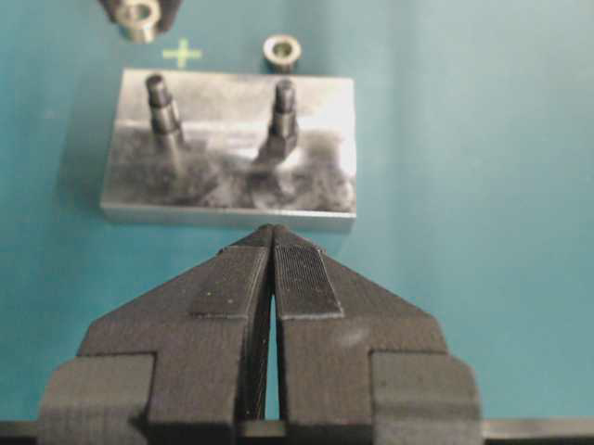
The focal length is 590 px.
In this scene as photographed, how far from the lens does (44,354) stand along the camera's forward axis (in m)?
0.329

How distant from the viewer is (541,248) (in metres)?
0.365

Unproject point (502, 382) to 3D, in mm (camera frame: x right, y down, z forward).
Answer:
(121, 92, 330)

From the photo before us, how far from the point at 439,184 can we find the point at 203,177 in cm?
15.1

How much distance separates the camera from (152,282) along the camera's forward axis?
34.9cm

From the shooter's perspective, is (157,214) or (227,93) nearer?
(157,214)

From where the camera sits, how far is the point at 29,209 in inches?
14.47

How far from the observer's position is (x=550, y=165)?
39.1cm

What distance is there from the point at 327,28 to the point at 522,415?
291mm

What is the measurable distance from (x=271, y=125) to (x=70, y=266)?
14.6 centimetres

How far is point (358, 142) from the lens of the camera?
39.4 cm

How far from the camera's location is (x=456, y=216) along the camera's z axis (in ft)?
1.224

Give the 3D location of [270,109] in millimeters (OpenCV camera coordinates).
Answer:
(-10, -69, 375)

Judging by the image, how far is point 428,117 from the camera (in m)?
0.405

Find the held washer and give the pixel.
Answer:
[139, 18]

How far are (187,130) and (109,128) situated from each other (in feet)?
0.208

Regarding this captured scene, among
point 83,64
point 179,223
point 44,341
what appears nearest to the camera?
point 44,341

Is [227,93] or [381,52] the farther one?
[381,52]
